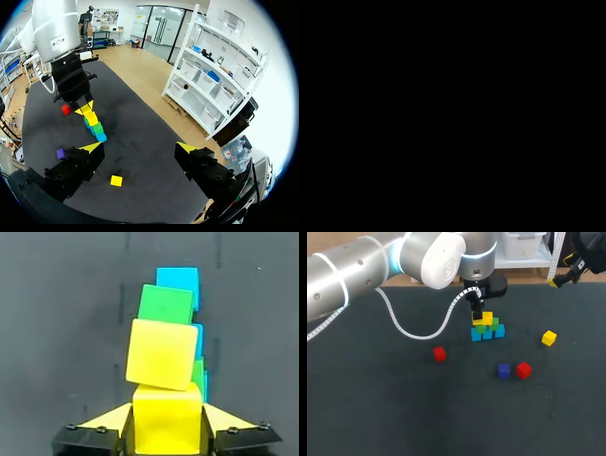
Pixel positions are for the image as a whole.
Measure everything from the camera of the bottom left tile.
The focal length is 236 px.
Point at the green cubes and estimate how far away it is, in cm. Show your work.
Position in the image: (167, 305)
Edge pixels: (140, 301), (192, 308)
Size in the image = √((192 - 140)² + (308 - 301)²) = 52 px
Physical size ≈ 3.1 cm
Depth = focal length × physical size / size in the image = 236 × 3.1 / 52 = 14.1 cm
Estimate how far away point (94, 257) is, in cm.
21.5
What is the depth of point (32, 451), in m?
0.211
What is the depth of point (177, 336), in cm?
10.7
